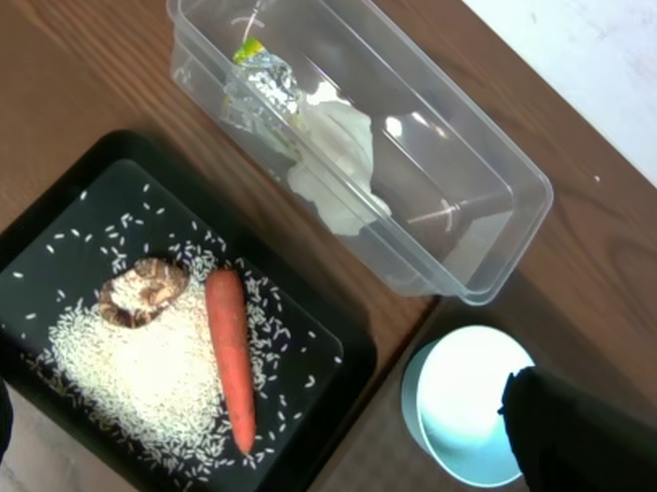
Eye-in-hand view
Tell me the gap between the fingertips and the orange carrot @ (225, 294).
approx. 29.8 cm
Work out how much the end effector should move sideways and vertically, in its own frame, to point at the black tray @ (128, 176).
left by 10.4 cm; down by 8.7 cm
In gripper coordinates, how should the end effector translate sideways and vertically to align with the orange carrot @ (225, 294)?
left by 2.5 cm; down by 15.5 cm
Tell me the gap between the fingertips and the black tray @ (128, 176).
approx. 34.5 cm
